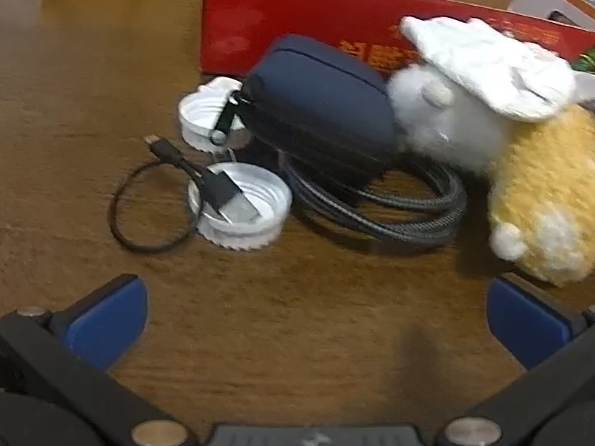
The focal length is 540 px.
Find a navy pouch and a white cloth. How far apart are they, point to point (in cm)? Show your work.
Navy pouch: at (315, 103), depth ≈ 20.9 cm
White cloth: at (522, 80), depth ≈ 23.0 cm
Offset across the image ≈ 9.5 cm
Depth offset = 23.0 - 20.9 = 2.1 cm
Distance = √(offset across the image² + depth offset²) = √(9.5² + 2.1²) = 9.7 cm
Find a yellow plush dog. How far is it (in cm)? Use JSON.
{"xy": [554, 203], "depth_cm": 19.2}
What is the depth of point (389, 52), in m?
0.34
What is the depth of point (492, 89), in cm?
22.4
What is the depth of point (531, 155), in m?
0.21
